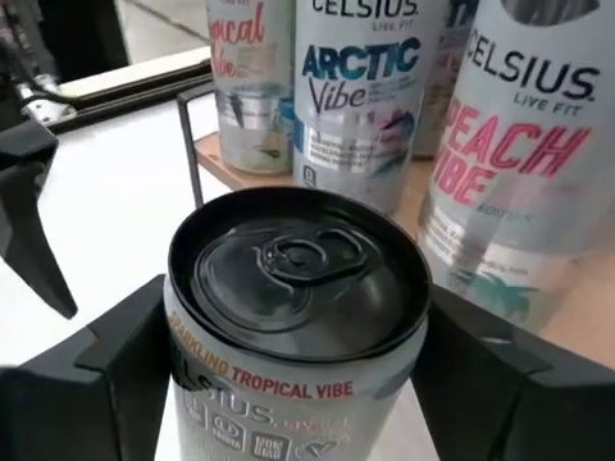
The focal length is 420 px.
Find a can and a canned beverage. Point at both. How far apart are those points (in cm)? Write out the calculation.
Can: pixel (551, 136), depth ≈ 10.3 cm
Canned beverage: pixel (295, 295), depth ≈ 8.4 cm
Difference across the image ≈ 7.6 cm
Depth difference = 10.3 − 8.4 = 1.9 cm
Total distance = √(difference across the image² + depth difference²) = √(7.6² + 1.9²) = 7.8 cm
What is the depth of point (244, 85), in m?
0.205
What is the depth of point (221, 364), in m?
0.074
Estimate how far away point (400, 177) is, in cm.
19.3
